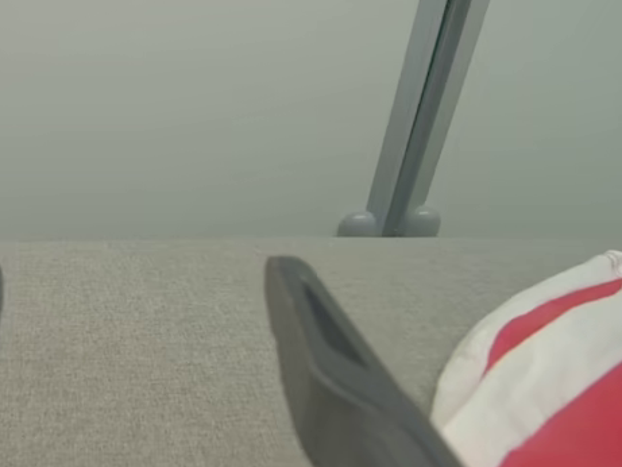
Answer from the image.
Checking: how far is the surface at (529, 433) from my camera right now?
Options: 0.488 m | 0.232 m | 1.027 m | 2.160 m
0.232 m
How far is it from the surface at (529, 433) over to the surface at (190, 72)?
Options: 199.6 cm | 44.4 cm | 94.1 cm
44.4 cm
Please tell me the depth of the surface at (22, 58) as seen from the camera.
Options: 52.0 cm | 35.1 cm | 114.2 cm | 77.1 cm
52.0 cm
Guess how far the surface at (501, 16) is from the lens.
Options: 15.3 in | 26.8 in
26.8 in
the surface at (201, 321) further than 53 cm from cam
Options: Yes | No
No
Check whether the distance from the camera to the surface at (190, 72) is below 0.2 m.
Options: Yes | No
No
